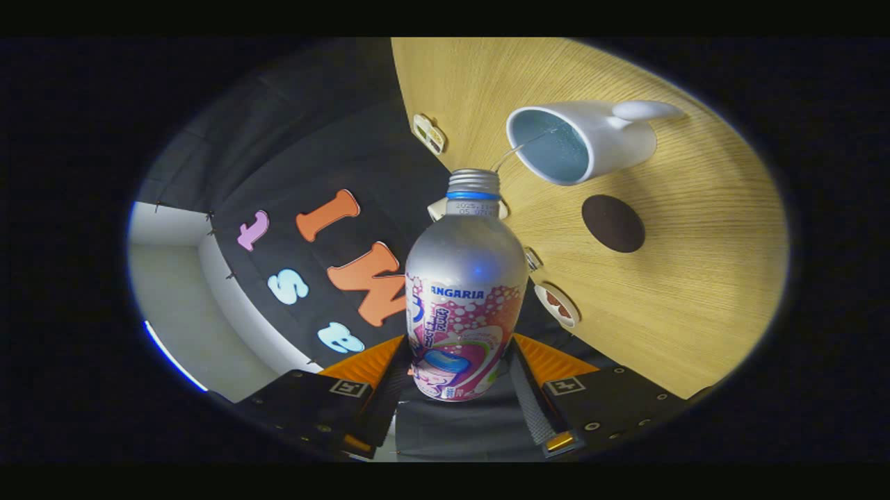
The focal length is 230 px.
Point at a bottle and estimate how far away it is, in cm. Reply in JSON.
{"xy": [464, 266], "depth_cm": 9.4}
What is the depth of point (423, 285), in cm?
10.1
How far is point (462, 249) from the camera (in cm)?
9.6
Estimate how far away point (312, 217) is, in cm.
74.5
